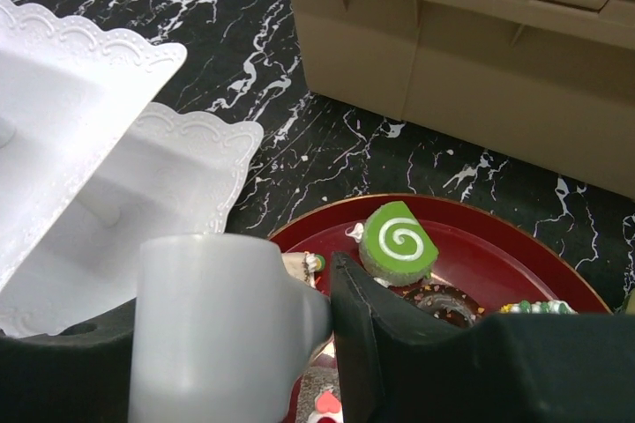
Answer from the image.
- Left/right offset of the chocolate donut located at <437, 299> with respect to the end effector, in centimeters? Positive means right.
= +10.9
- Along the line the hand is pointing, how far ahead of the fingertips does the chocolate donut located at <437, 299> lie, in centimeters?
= 4.3
